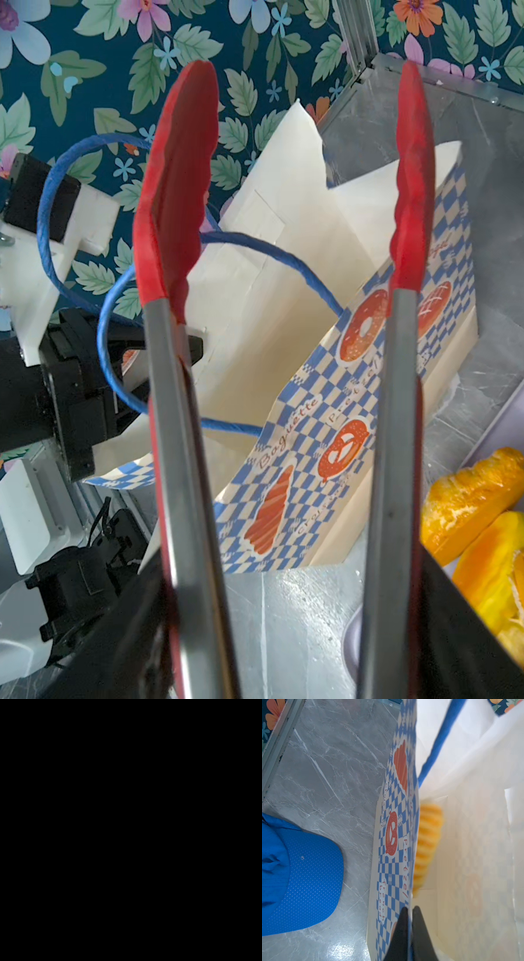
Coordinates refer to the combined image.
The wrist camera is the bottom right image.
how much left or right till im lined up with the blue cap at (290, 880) 8.0 inches left
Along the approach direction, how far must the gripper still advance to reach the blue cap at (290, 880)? 5.0 inches
